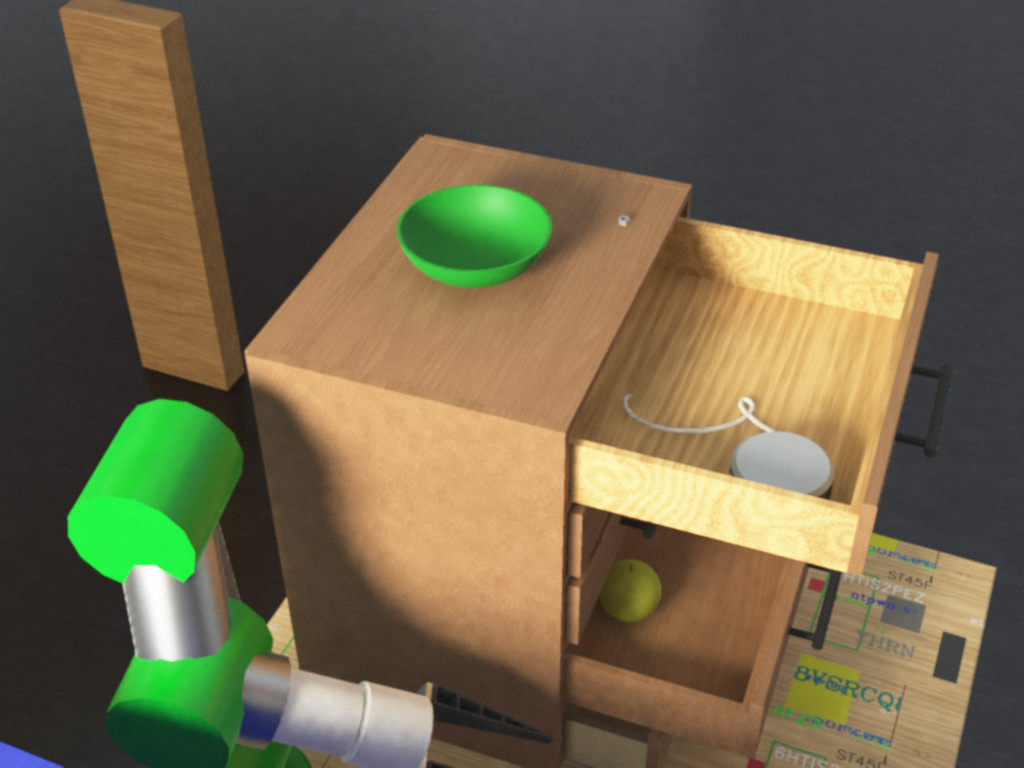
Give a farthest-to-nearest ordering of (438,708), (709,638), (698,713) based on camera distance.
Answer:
(709,638), (698,713), (438,708)

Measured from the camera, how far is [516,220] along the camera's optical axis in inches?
50.91

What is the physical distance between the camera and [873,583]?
63.06 inches

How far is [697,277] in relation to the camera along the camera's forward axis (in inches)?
55.46

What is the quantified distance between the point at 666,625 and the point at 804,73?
9.446ft

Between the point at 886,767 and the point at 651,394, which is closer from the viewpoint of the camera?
the point at 651,394

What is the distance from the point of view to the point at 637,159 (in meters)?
3.634

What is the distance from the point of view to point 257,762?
125.8 centimetres

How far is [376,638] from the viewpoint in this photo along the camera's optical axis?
4.493 feet

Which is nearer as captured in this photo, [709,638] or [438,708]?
[438,708]

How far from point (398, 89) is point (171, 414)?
2958 mm

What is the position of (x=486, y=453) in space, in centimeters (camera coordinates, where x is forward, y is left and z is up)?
(114.7, 2.1, -5.7)

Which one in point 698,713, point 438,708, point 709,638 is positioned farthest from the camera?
point 709,638

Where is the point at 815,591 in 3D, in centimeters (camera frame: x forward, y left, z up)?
(159.3, -34.7, -23.7)

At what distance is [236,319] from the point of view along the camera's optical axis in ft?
10.271

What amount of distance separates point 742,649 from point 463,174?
1.812ft

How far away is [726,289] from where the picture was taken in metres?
1.393

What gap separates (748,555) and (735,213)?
2058 mm

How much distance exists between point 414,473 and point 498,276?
185 mm

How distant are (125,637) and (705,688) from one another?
1394mm

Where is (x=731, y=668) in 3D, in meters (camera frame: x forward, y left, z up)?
(1.380, -0.218, -0.282)

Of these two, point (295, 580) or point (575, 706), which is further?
point (575, 706)

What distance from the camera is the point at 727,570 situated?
1.478m
